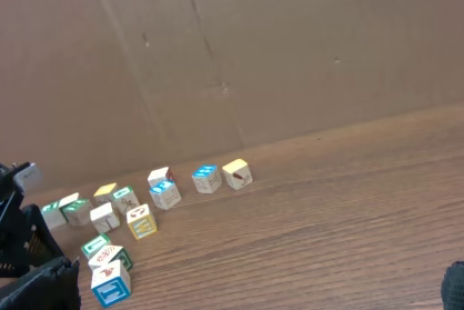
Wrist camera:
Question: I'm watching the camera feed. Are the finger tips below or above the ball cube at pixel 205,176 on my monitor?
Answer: Below.

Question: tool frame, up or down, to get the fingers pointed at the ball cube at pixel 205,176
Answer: Down.

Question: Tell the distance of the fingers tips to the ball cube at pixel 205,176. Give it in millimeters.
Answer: Roughly 443 millimeters.

